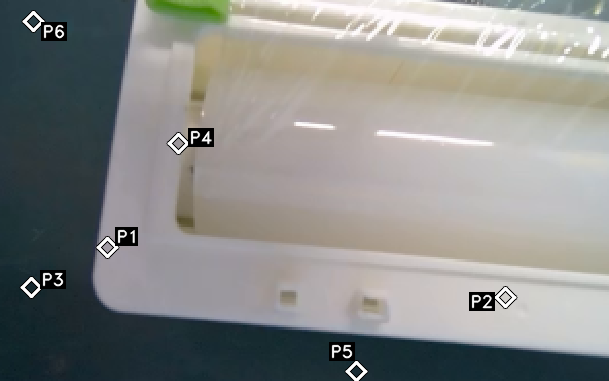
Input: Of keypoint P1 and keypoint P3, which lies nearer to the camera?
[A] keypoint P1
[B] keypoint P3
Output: A
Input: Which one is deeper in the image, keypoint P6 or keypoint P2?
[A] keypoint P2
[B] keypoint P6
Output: B
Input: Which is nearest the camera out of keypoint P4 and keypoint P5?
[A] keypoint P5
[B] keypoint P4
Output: B
